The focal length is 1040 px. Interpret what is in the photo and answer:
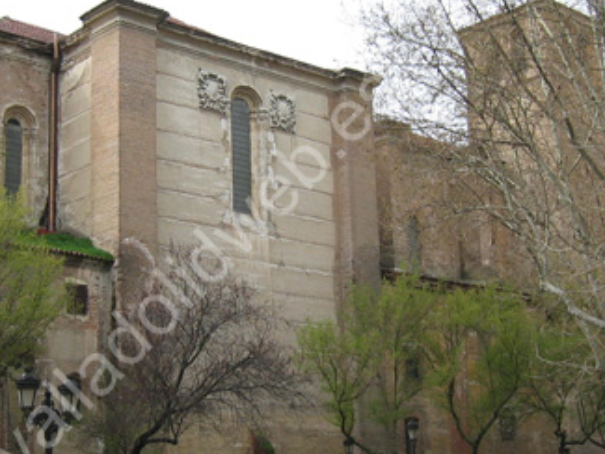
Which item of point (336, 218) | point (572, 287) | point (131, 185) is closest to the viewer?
point (572, 287)

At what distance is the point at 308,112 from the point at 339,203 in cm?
305

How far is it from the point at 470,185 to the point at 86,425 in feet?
29.4

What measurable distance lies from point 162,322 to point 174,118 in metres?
8.64

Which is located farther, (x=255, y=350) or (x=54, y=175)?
(x=54, y=175)

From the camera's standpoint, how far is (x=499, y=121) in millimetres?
17144

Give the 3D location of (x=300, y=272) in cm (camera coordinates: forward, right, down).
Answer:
(3081, -6, 135)

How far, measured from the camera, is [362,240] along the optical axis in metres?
32.0

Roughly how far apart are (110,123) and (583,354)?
16.2 metres

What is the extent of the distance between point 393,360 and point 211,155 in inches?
316

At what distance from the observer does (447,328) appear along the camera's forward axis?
3084cm

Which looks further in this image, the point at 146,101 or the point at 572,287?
the point at 146,101

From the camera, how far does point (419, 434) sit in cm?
3361

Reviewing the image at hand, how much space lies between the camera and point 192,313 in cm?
2136

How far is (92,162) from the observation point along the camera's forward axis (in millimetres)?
27884

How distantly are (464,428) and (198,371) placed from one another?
16.1m

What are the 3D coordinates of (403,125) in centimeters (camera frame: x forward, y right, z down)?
(1785, 172, -174)

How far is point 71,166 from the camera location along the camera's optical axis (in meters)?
28.8

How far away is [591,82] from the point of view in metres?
17.4

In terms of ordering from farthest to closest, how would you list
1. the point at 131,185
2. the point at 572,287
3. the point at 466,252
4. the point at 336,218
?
the point at 466,252 > the point at 336,218 > the point at 131,185 > the point at 572,287

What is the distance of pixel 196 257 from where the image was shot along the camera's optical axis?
2749 centimetres

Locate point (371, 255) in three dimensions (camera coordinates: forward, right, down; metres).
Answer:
(32.13, 2.12, 0.89)
